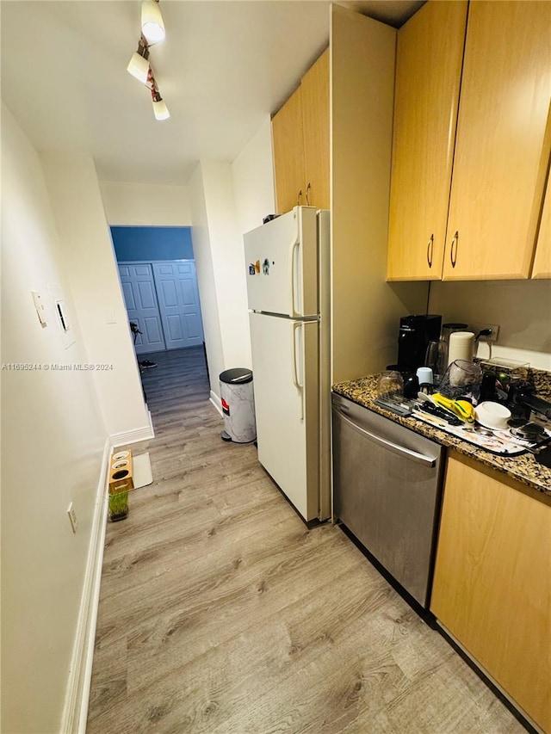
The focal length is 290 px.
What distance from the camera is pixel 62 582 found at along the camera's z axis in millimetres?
1165

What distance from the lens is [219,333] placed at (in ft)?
9.97

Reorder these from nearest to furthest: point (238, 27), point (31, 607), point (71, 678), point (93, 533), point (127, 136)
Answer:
point (31, 607)
point (71, 678)
point (238, 27)
point (93, 533)
point (127, 136)

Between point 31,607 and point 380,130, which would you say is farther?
point 380,130

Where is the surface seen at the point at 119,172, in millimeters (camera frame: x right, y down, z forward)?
(-1440, -1792, 2652)

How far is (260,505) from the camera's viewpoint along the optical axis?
1.99 metres

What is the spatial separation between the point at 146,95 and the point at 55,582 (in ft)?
8.02

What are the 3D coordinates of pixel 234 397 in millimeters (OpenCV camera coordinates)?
(-379, 287, 2668)

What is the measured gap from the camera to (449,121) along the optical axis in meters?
1.11

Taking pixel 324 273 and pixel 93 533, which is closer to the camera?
pixel 324 273

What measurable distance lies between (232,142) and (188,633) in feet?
10.4

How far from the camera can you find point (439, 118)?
1.15 meters

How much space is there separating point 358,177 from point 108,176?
8.44 ft

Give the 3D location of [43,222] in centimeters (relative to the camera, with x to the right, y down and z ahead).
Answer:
(-161, -101, 200)

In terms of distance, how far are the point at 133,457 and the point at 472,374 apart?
2706mm

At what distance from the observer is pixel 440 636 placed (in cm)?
122

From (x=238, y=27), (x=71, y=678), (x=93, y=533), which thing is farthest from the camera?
(x=93, y=533)

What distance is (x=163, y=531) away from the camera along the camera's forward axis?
6.02 ft

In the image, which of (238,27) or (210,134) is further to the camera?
(210,134)

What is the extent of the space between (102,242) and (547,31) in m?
2.87

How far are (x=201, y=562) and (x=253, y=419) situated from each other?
131 cm

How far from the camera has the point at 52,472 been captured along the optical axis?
1282mm

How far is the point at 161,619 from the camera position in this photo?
4.43ft
